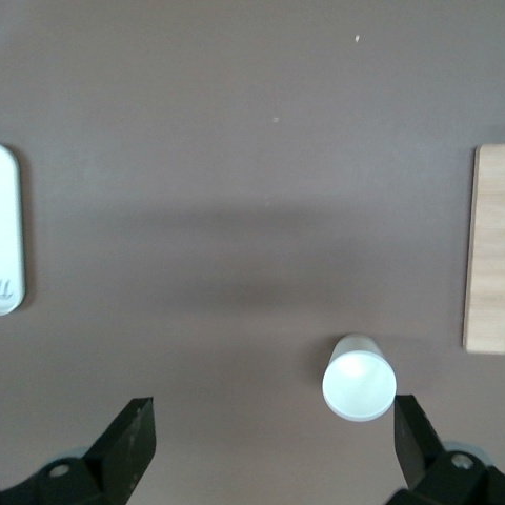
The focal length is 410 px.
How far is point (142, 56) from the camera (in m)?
0.480
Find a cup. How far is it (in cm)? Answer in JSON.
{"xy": [348, 372], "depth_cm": 49.1}
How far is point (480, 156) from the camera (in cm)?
44.6
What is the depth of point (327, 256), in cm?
49.3
